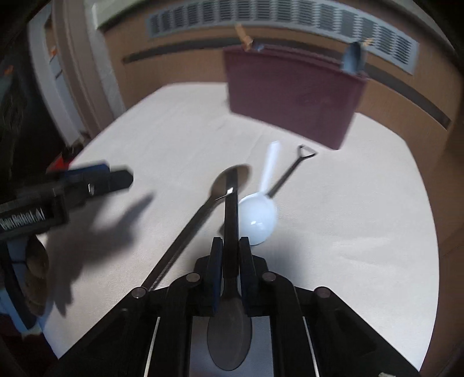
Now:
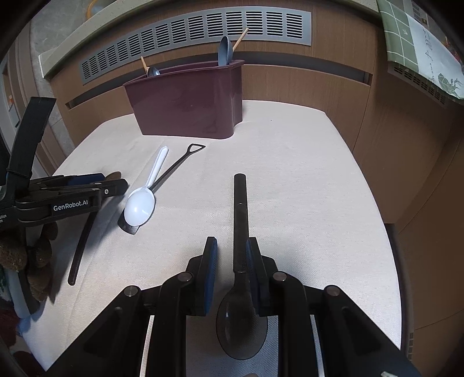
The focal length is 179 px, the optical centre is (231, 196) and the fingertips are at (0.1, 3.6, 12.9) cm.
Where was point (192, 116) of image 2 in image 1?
[299, 111]
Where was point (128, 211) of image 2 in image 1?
[243, 222]
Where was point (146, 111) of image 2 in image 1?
[243, 88]
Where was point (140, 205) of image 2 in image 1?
[258, 219]
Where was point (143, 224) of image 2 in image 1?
[262, 242]
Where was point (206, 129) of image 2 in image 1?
[311, 129]
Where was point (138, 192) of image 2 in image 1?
[253, 200]
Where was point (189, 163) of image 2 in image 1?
[304, 170]
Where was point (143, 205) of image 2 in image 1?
[263, 219]
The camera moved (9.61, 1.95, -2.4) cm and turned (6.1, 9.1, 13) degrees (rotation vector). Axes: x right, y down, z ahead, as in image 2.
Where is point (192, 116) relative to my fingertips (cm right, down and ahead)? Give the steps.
Match in image 1: (299, 111)
Lens distortion: too large to triangulate
Depth ≈ 22.7 cm
Right of the camera ≈ -5.4 cm
Down from the camera ≈ -11.1 cm
Offset = (right, down, depth) - fingertips = (-5.4, -11.1, 22.7) - (0.1, 3.6, 12.9) = (-5.5, -14.7, 9.8) cm
Would the fingertips close on that exact spot? no
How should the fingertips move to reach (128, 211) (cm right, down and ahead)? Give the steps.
Match in image 1: (243, 222)
Lens distortion: too large to triangulate
Depth ≈ 15.7 cm
Right of the camera ≈ -10.2 cm
Down from the camera ≈ 1.5 cm
Offset = (right, down, depth) - fingertips = (-10.2, 1.5, 15.7) - (0.1, 3.6, 12.9) = (-10.3, -2.1, 2.8) cm
Would the fingertips close on that exact spot? no
